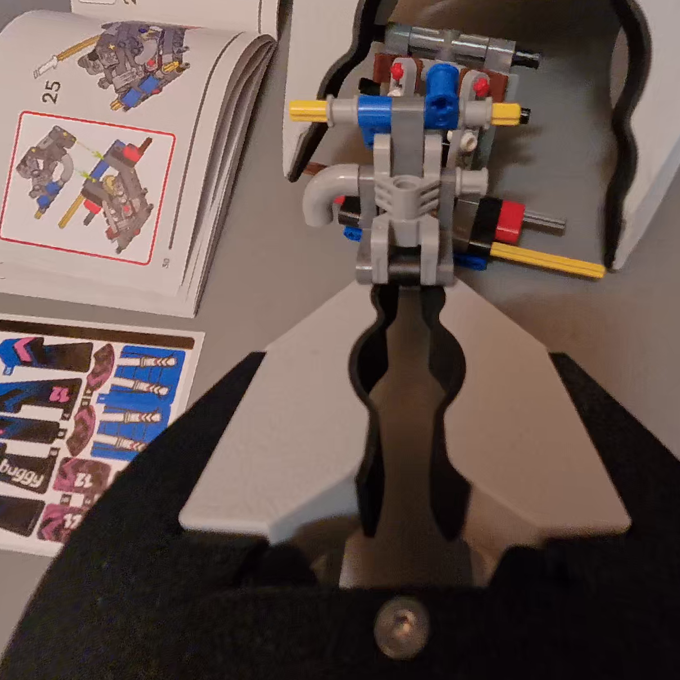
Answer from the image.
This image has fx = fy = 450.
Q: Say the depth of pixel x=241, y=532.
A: 0.068 meters.
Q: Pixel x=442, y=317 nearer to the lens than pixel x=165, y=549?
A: No.
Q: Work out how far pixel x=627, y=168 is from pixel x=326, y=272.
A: 0.108 meters.
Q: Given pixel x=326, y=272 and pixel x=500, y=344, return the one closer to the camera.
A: Pixel x=500, y=344.
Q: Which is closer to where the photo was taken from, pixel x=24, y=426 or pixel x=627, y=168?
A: Pixel x=627, y=168.
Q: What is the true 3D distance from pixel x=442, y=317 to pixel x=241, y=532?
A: 0.062 meters.
